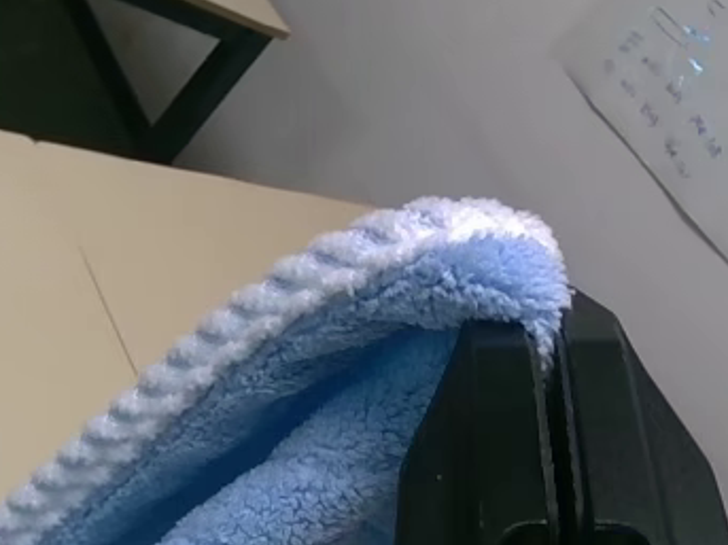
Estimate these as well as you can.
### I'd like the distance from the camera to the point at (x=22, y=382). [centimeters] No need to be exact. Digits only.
60

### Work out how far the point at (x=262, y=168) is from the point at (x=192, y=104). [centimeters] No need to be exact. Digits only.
44

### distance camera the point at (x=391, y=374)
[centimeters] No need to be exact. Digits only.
12

